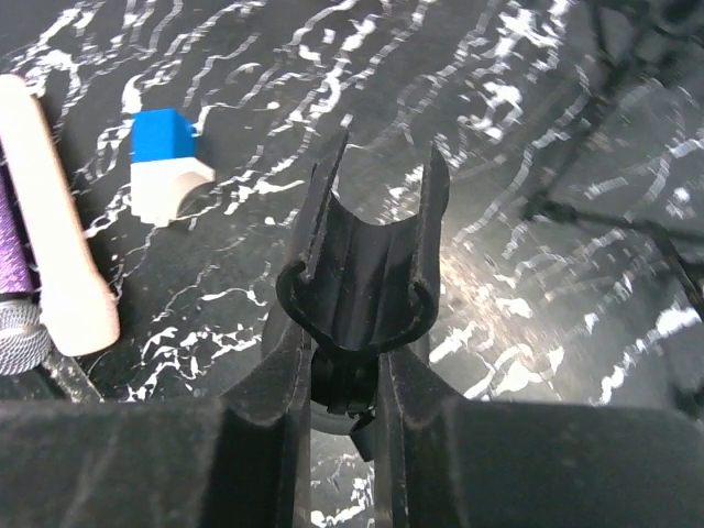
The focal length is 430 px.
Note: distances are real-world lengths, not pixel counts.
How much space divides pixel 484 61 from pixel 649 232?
166 millimetres

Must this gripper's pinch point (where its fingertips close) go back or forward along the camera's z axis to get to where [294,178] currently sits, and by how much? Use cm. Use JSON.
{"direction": "forward", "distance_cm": 17.9}

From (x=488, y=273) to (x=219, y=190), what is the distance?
0.697 feet

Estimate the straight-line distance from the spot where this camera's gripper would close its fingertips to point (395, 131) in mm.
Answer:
212

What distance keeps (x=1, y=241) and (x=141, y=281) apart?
11.1 centimetres

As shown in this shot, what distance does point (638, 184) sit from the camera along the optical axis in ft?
0.962

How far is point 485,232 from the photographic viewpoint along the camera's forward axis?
1.004 feet

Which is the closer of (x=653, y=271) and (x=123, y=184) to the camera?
(x=653, y=271)

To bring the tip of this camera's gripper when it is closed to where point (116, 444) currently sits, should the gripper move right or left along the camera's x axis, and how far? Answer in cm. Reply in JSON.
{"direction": "left", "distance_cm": 1.6}

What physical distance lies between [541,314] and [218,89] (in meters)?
0.298

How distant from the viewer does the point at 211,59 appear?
34.4cm

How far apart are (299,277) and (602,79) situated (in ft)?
1.007

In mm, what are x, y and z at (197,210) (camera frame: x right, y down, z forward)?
(-122, -45, 338)

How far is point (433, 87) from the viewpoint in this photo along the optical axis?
1.040 ft

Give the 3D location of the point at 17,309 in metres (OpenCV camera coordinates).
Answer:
(-0.255, 0.031, 0.324)

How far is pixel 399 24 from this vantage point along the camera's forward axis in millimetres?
323

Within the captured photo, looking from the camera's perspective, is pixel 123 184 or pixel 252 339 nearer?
pixel 252 339

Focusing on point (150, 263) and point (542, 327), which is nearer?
point (542, 327)

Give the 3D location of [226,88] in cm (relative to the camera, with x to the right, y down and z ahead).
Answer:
(-10.0, -14.3, 34.1)

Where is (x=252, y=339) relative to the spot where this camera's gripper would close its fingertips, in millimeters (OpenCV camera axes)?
(-74, 34, 177)

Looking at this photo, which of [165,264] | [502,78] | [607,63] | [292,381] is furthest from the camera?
[165,264]

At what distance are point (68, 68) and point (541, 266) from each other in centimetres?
41.4

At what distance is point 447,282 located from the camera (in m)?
0.308

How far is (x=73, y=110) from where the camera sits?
360 mm

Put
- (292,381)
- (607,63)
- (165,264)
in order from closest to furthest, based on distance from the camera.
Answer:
(292,381)
(607,63)
(165,264)

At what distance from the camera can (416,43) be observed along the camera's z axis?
1.053 ft

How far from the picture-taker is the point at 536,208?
0.299 m
